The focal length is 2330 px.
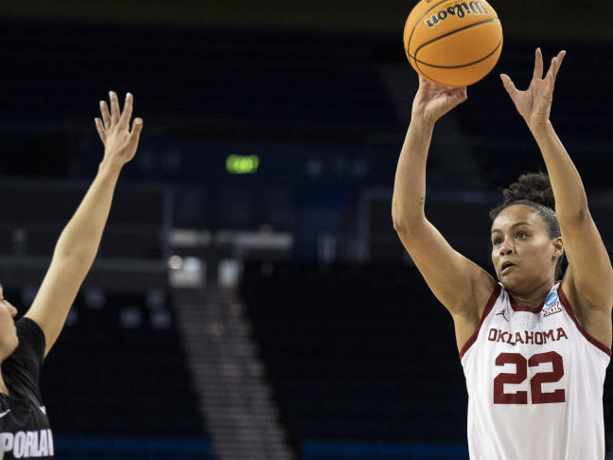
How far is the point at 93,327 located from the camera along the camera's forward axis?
3225 cm

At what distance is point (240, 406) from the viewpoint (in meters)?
32.4

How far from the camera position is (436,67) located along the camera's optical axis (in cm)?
818

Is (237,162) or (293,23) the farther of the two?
(293,23)

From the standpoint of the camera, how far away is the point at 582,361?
735 centimetres

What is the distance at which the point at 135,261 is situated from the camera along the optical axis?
3102 cm

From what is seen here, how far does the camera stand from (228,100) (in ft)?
122

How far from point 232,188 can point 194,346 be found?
303 centimetres

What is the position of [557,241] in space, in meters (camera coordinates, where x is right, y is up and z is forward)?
(0.84, -0.04, 7.80)

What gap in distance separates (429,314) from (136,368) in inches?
189

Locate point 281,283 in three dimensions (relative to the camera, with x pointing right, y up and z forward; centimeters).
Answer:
(-37, -79, 3453)

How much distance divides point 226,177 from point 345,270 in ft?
7.40

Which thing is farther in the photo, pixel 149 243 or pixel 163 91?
pixel 163 91

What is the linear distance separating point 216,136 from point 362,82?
23.0 feet

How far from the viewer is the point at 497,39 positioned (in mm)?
8614

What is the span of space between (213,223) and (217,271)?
203 cm

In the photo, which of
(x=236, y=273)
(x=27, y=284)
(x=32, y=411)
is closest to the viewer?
(x=32, y=411)

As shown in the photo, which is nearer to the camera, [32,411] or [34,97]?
[32,411]

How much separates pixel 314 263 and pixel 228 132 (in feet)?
11.2

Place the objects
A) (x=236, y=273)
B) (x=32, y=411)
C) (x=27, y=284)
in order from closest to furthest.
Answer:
(x=32, y=411), (x=27, y=284), (x=236, y=273)

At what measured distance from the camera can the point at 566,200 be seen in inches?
279

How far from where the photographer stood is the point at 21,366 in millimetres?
7125

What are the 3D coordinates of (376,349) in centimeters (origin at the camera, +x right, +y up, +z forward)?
(98, -168, 3282)
